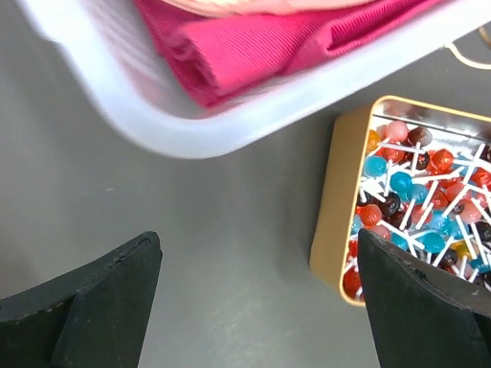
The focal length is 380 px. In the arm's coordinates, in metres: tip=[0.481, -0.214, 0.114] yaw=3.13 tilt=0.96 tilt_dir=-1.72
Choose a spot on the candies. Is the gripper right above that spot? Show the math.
Candies: at (441, 202)
Spot straight below the gripper: (231, 232)
Offset right in the image: about 0.138 m
Offset up in the image: about 0.020 m
Image right, in the arm's axes = (cos(yaw), sin(yaw)) = (cos(3.13), sin(3.13)) = (-1.000, 0.012)
Image up, in the arm's axes = (-sin(yaw), cos(yaw)) = (-0.012, -1.000)
Move = offset right * image right + offset up * image up = 0.138 * (-1.000, 0.012) + 0.020 * (-0.012, -1.000) = (-0.138, -0.018) m
Target = tip + move = (0.481, -0.214) + (-0.138, -0.018) = (0.343, -0.232) m
Length of the move = sqrt((-0.138)^2 + (-0.018)^2) = 0.139 m
Lined up (within 0.02 m)? 0.139 >= 0.02, so no
